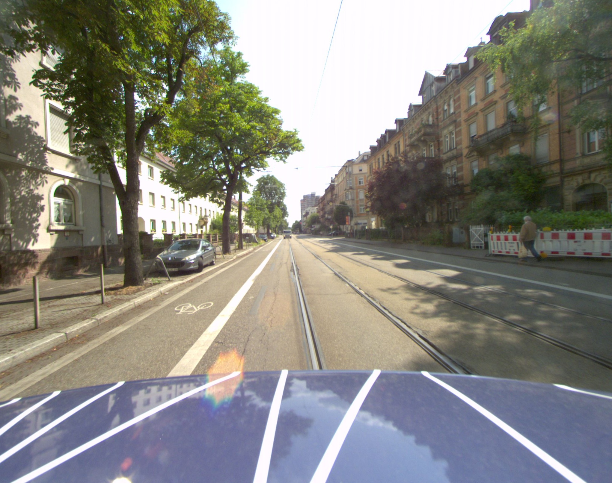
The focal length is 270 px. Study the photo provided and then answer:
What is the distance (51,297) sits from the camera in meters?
7.14

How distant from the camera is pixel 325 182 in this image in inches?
1575

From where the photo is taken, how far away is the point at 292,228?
70738 mm

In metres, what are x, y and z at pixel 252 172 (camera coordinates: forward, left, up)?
(22.48, 4.63, 5.81)

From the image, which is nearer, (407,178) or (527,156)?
(527,156)

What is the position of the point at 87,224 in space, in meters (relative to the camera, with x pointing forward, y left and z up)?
(11.20, 9.58, 0.73)

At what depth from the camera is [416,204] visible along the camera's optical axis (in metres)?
25.2

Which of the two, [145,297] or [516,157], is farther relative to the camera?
[516,157]

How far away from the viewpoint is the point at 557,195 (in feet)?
62.6

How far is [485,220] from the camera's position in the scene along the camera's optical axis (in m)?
19.7

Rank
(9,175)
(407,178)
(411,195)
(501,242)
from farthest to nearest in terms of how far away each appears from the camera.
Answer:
(407,178) → (411,195) → (501,242) → (9,175)

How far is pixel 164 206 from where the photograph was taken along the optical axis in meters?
31.9

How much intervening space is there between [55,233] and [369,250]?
18.2 meters

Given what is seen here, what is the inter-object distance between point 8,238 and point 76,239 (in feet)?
9.29

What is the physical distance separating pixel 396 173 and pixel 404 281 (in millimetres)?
21684

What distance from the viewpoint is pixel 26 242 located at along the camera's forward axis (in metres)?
8.39

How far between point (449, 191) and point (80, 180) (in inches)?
1117

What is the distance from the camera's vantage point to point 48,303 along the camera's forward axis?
260 inches

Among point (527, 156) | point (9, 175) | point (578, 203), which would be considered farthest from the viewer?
point (527, 156)

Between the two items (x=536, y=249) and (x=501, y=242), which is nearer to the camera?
(x=536, y=249)

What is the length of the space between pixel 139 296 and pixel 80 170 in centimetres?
769

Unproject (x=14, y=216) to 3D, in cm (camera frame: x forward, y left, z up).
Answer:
(803, 940, 80)

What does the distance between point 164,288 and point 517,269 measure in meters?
12.2
